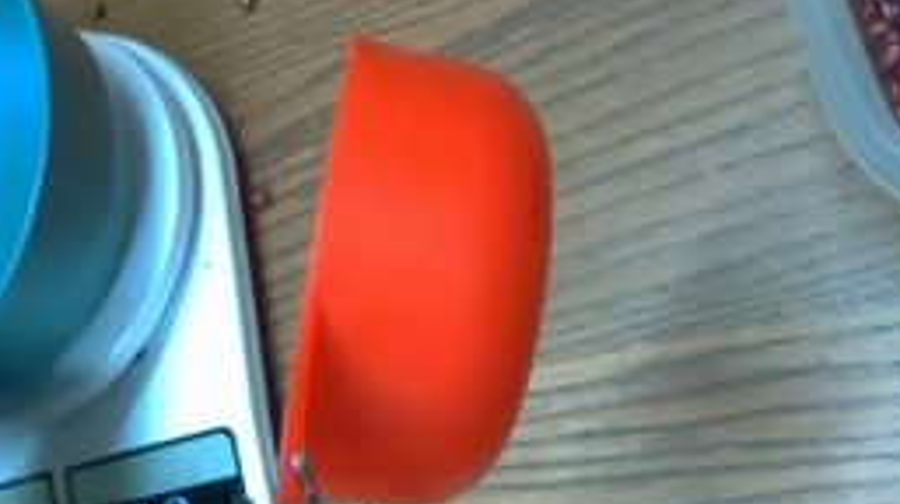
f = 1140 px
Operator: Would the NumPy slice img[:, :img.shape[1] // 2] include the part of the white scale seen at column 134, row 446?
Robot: Yes.
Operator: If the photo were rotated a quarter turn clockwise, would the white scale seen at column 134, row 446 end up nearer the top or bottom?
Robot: Top.
